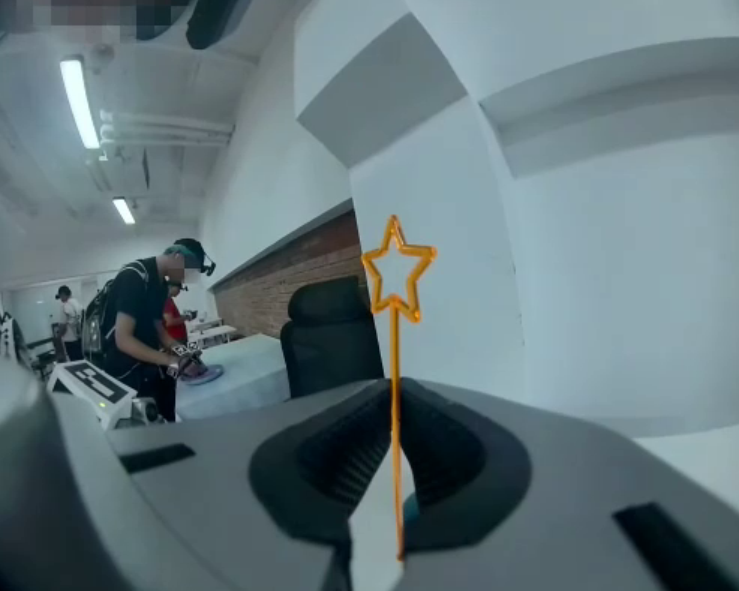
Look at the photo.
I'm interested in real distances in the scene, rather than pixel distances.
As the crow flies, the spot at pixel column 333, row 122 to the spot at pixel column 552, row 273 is 68 centimeters.
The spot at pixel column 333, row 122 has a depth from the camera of 49 centimeters.
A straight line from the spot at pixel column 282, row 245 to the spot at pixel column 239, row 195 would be 84 centimeters long.
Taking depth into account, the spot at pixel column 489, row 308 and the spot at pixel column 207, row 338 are 332 centimeters apart.
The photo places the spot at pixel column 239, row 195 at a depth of 171 centimeters.
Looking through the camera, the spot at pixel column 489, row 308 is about 41 centimeters away.
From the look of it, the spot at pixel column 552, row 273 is 44 centimeters from the camera.
